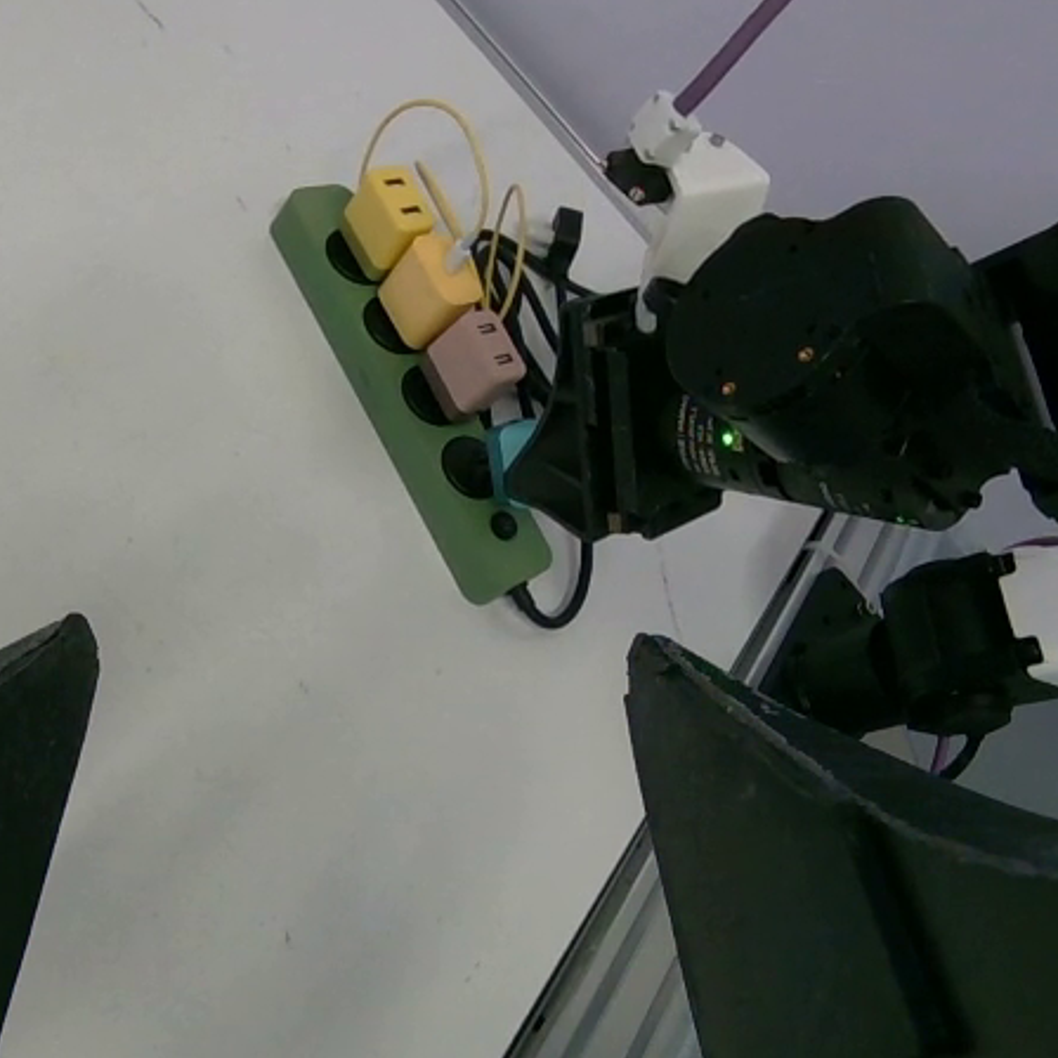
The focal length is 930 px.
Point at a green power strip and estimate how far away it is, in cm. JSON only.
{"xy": [490, 544], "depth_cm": 48.6}
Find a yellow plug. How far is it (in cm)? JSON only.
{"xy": [386, 216], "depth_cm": 47.9}
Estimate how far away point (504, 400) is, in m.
0.545
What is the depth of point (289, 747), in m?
0.421
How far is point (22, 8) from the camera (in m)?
0.508
